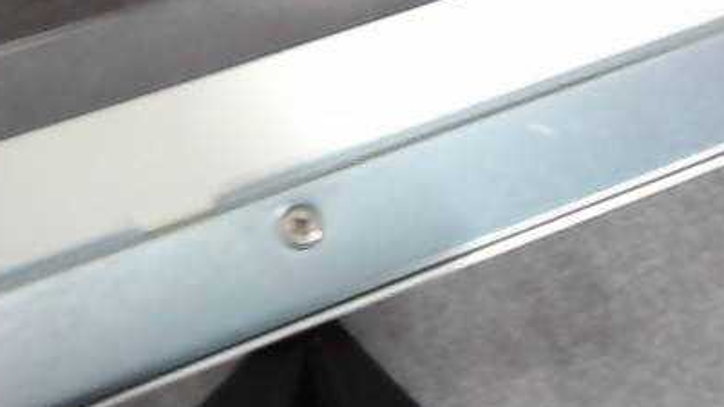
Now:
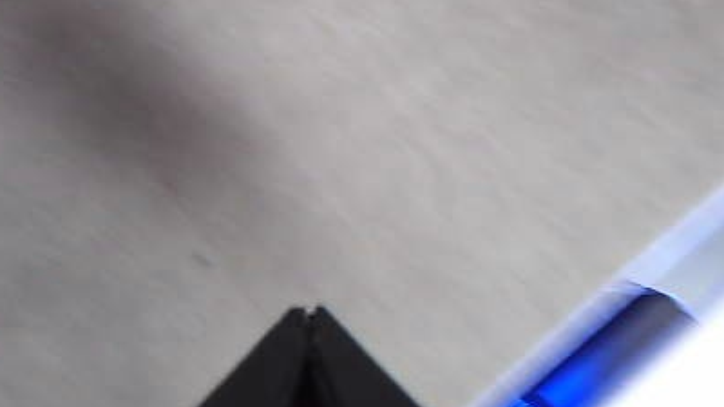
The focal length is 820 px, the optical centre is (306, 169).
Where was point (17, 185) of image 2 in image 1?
out of view
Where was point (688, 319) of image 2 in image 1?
out of view
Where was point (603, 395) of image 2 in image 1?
out of view
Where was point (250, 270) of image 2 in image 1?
out of view
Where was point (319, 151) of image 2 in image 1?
out of view
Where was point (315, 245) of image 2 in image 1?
out of view
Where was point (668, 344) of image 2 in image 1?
out of view
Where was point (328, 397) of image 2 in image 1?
on the gripper
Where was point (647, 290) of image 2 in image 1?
out of view
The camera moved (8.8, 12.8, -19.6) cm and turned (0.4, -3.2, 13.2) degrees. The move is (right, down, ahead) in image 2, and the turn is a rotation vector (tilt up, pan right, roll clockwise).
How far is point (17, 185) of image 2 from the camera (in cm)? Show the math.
Match in image 1: out of view, so can't triangulate
Depth by eye ≈ 33.7 cm
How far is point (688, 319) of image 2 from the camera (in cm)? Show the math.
Match in image 1: out of view, so can't triangulate
Depth by eye ≈ 32.7 cm
